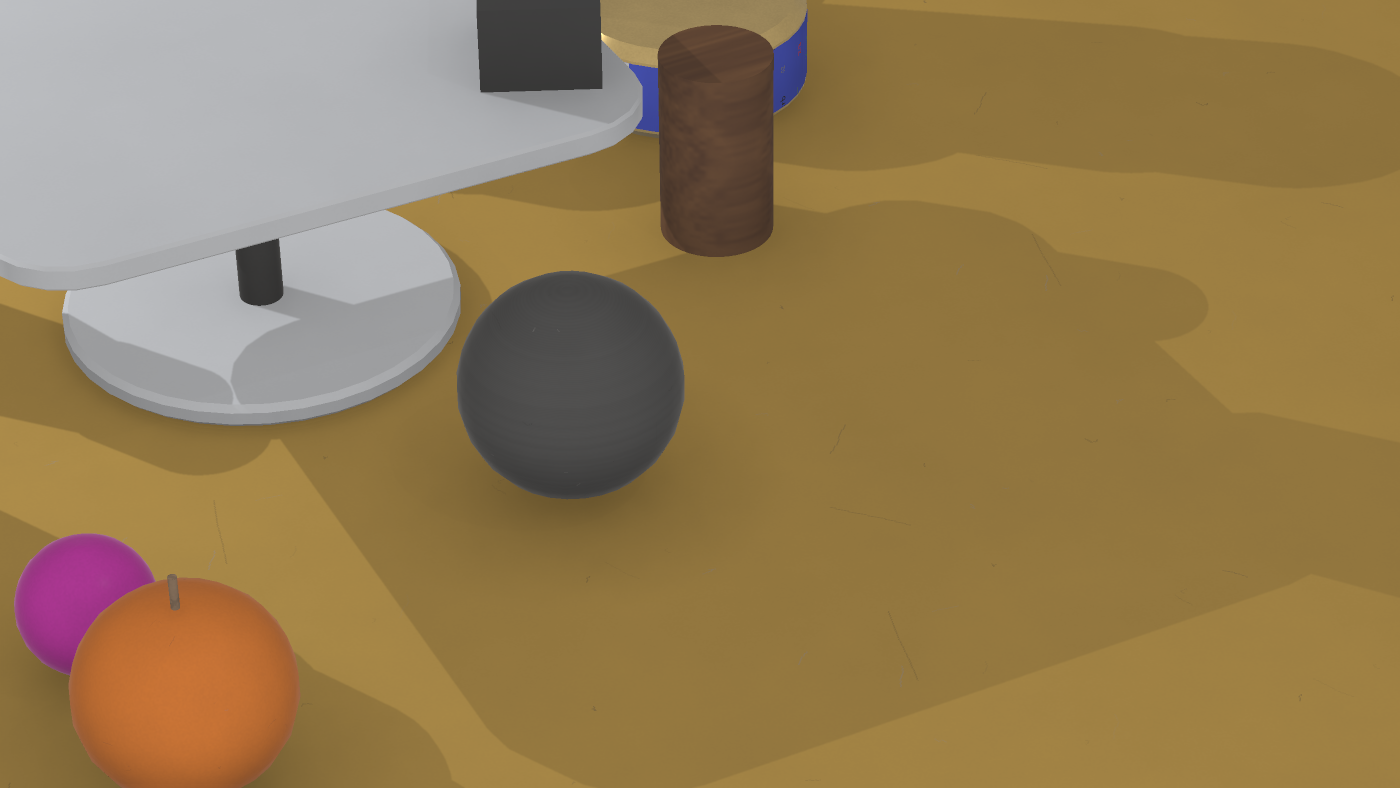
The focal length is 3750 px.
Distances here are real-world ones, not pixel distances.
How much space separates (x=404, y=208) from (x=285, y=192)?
0.559 ft

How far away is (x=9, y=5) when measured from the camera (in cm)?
116.7

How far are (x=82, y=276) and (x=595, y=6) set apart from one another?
17.4 centimetres

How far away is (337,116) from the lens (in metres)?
1.11

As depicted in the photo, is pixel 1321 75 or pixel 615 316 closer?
pixel 615 316

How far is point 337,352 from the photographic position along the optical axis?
1.16m

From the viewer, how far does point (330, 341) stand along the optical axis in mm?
1167

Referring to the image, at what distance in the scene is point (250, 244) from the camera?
1066mm

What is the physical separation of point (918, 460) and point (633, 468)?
9.3cm

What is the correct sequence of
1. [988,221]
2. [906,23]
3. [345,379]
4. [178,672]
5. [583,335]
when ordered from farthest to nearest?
[906,23], [988,221], [345,379], [583,335], [178,672]

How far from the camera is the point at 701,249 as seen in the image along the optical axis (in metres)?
1.22

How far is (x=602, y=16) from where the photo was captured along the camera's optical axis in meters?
1.28

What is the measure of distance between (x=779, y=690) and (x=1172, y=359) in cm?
20.3

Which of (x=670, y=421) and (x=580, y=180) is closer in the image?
(x=670, y=421)

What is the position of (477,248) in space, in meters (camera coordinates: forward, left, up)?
(1.225, 0.073, 0.047)

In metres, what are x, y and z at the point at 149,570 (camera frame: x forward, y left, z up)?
(1.040, 0.153, -0.049)

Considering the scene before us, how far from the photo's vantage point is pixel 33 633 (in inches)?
40.43

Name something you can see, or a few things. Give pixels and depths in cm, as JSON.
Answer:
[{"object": "ball", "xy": [73, 592], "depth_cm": 102.2}]
